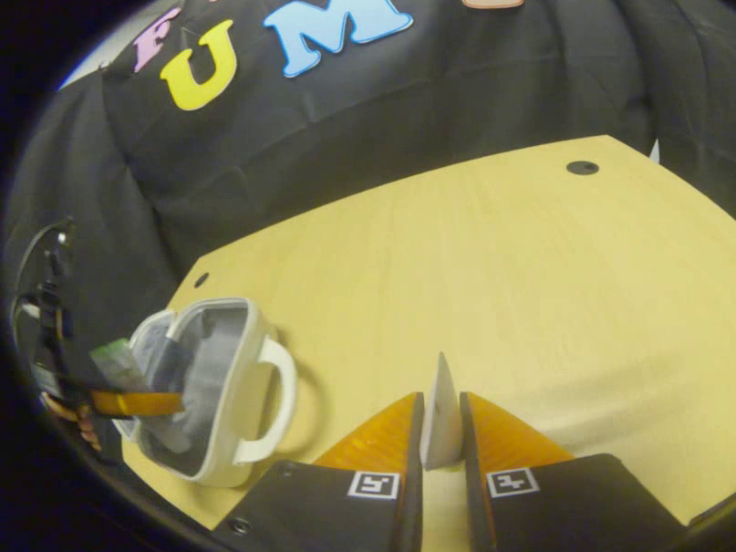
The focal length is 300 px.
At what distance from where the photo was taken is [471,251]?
0.344 metres

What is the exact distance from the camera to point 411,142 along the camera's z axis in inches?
24.88

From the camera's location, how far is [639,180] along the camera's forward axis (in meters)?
0.299

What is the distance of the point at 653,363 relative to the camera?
0.480 ft

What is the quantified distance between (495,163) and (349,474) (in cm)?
58.2

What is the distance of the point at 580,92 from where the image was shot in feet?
1.462

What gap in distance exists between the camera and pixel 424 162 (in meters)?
0.662

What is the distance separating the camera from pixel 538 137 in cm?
55.9

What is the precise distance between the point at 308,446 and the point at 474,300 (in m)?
0.235

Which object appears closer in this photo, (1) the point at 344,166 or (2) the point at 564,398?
(2) the point at 564,398

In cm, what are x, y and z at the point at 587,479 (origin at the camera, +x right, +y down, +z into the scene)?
(5.5, 6.4, 4.6)

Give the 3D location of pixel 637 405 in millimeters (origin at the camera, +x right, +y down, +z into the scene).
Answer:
(190, 109, 133)

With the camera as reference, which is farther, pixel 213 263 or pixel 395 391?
pixel 213 263

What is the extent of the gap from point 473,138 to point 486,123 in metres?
0.051

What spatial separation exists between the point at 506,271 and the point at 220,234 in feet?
2.845

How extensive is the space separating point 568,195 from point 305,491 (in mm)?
458

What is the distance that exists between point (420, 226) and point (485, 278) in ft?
0.522

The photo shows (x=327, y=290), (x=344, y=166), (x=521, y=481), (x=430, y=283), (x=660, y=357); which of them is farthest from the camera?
(x=344, y=166)

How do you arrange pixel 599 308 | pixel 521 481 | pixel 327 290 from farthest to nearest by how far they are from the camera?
pixel 327 290
pixel 599 308
pixel 521 481

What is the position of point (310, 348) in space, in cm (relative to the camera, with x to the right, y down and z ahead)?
(-6.9, 9.2, 33.8)

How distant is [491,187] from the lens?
0.438 metres

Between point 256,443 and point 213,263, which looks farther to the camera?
point 213,263

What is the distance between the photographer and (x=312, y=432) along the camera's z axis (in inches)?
9.86
